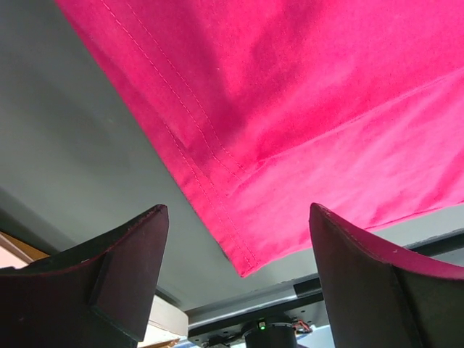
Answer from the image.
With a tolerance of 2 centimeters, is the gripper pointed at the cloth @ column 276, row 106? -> Nope.
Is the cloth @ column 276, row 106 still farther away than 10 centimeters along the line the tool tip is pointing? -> Nope.
